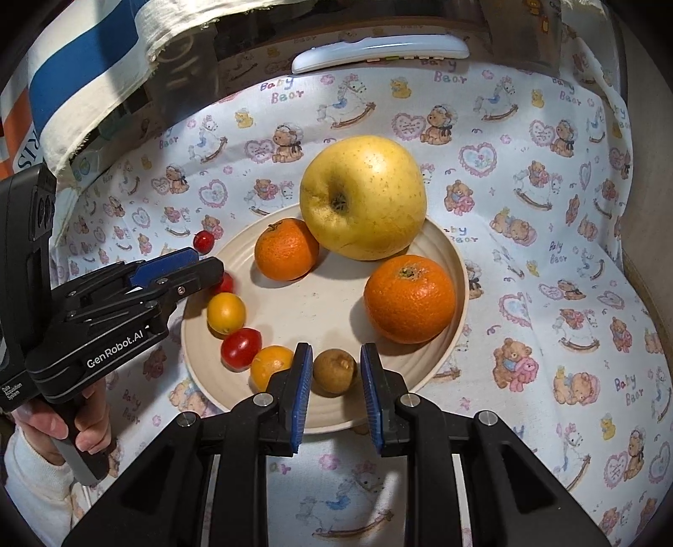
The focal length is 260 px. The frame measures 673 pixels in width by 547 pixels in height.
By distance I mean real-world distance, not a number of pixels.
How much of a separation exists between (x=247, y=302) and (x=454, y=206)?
20.4 cm

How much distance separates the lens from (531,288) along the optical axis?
177mm

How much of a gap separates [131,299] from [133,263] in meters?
0.071

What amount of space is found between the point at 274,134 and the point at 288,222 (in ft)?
0.282

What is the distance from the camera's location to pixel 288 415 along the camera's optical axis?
73mm

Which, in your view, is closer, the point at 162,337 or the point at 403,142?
the point at 162,337

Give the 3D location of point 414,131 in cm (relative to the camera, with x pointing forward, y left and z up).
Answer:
(18.3, -6.5, 12.8)

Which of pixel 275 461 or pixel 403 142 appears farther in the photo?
pixel 403 142

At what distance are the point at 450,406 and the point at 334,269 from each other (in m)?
0.125

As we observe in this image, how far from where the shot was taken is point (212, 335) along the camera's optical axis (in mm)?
167

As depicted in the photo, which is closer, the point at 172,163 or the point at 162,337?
the point at 162,337

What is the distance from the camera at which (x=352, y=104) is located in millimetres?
168

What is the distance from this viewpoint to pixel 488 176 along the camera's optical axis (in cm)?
19.1

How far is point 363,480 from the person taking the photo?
101 mm

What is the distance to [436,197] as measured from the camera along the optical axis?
0.221 m

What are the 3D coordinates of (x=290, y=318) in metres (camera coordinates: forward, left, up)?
(0.172, 0.031, -0.024)

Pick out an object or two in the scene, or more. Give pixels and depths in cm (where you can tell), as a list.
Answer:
- striped cloth (84,71)
- small brown fruit (335,370): 11.5 cm

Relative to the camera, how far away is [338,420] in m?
0.108
